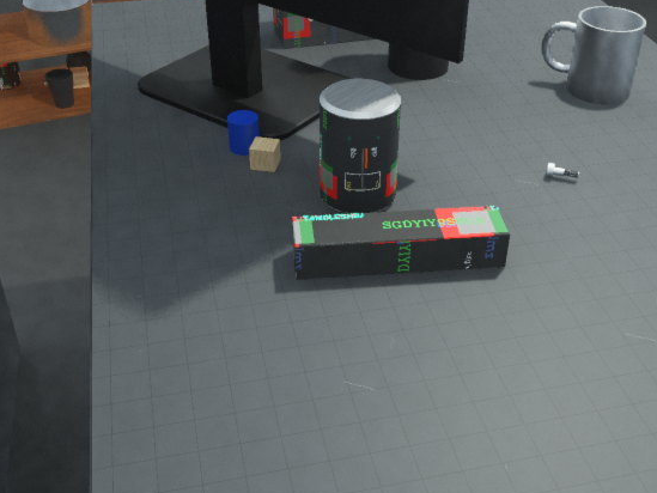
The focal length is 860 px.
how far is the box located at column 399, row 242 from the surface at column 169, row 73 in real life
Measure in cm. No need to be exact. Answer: 44 cm
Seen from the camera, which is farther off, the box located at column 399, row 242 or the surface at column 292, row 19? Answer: The surface at column 292, row 19
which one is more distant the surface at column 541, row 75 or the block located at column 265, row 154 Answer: The surface at column 541, row 75
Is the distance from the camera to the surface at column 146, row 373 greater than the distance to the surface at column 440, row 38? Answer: No
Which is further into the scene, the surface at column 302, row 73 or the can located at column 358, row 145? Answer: The surface at column 302, row 73
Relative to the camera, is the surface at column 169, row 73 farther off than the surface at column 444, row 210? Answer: Yes
